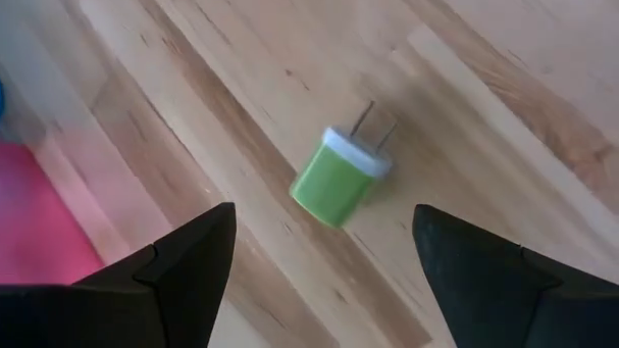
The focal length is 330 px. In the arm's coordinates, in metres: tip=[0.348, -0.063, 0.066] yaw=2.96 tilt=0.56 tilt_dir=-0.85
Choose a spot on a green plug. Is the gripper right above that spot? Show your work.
Green plug: pixel (341, 178)
Where the gripper would land: (348, 213)
Offset right in the picture ≈ -0.002 m
Offset up in the picture ≈ 0.015 m
Picture right, in the arm's axes = (cos(yaw), sin(yaw)) = (cos(2.96), sin(2.96)) = (-0.984, 0.181)
Picture up, in the arm's axes = (-sin(yaw), cos(yaw)) = (-0.181, -0.984)
Move = offset right × picture right + offset up × picture up = -0.002 × (-0.984, 0.181) + 0.015 × (-0.181, -0.984) = (-0.001, -0.015) m
Target = tip + move = (0.348, -0.063) + (-0.001, -0.015) = (0.347, -0.078) m
Length of the move = √((-0.001)² + (-0.015)²) = 0.015 m
Lined up (within 0.02 m)? 0.015 < 0.02, so yes
